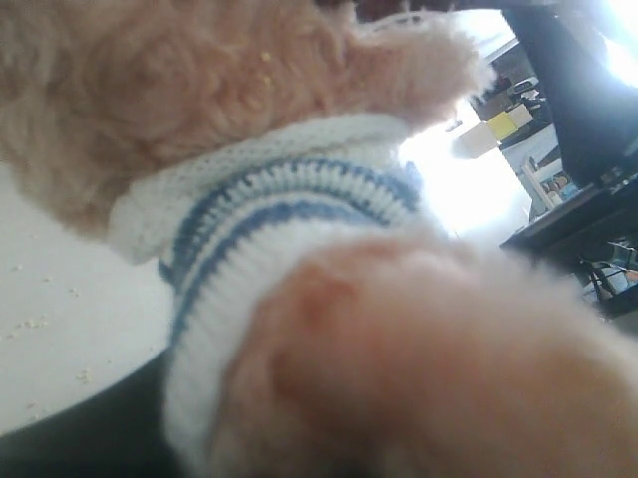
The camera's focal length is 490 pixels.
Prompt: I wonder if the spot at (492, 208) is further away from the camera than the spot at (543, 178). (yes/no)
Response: No

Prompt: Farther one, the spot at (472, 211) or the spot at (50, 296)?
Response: The spot at (472, 211)

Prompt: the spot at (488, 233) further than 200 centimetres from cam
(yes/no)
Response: No

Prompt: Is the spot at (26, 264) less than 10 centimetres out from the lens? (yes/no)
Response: No

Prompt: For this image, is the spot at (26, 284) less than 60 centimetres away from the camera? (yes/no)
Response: Yes

